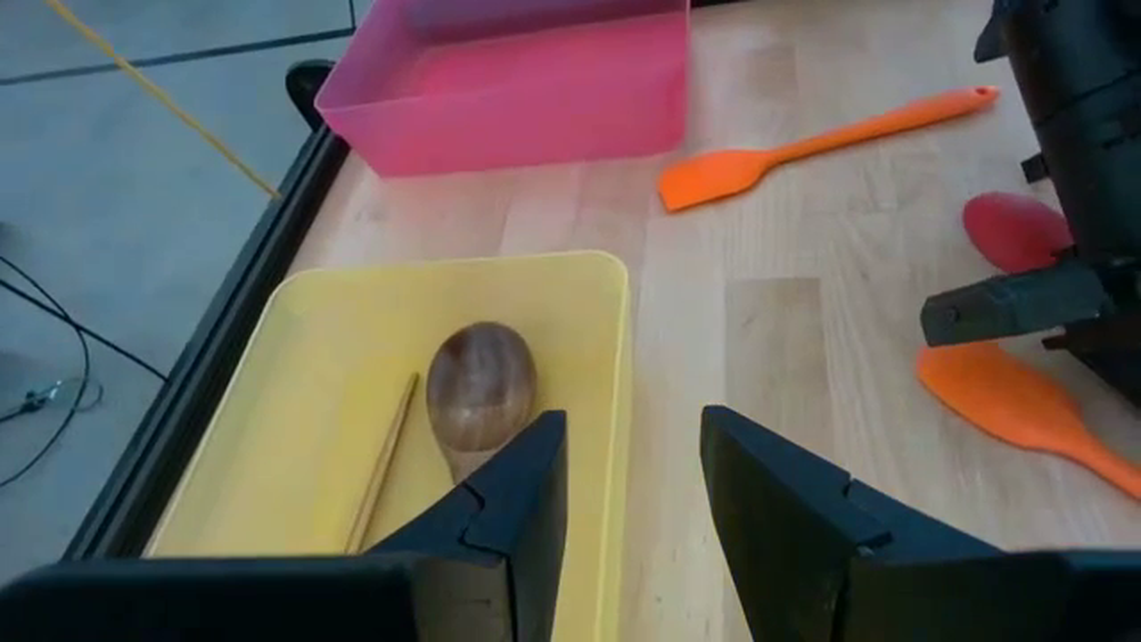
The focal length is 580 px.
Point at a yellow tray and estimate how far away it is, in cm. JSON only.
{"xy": [353, 327], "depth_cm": 33.2}
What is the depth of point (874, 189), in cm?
32.7
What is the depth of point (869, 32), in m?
0.40
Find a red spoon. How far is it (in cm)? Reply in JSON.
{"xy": [1017, 229], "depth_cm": 28.9}
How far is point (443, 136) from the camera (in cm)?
39.0
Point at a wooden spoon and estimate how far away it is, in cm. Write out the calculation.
Location: (482, 371)
Edges: (430, 418), (535, 373)
Size in the image = sqrt((535 - 430)**2 + (418 - 373)**2) = 114 px
Physical size ~ 5.3 cm
Depth = focal length * physical size / size in the image = 580 * 5.3 / 114 = 27.0 cm
